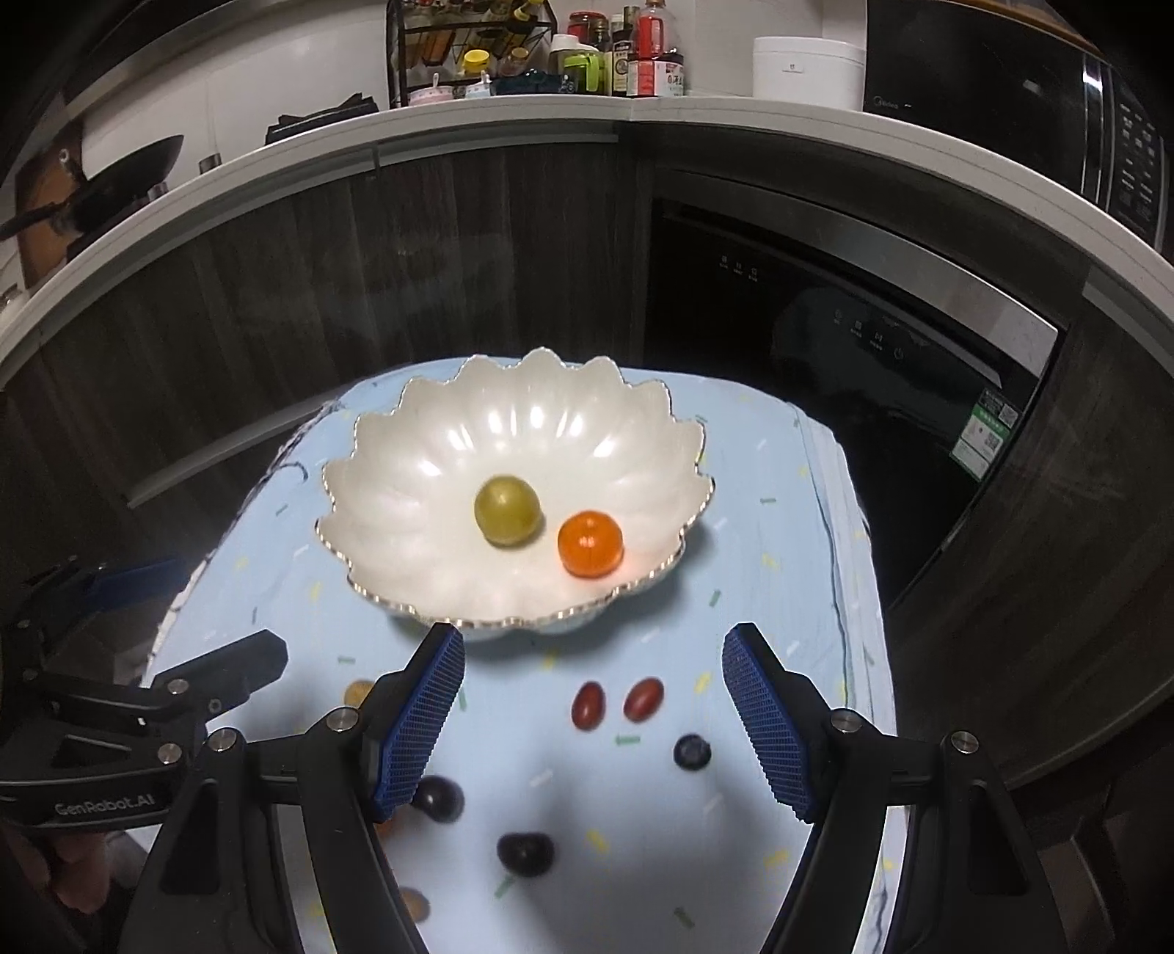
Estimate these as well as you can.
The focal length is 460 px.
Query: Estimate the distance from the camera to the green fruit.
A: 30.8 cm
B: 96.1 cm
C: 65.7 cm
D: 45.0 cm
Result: A
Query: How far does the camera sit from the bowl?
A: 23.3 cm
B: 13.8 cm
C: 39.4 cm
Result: C
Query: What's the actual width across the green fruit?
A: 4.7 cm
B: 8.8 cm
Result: A
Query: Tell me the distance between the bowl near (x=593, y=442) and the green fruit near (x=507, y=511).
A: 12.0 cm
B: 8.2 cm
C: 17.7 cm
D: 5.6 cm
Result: A
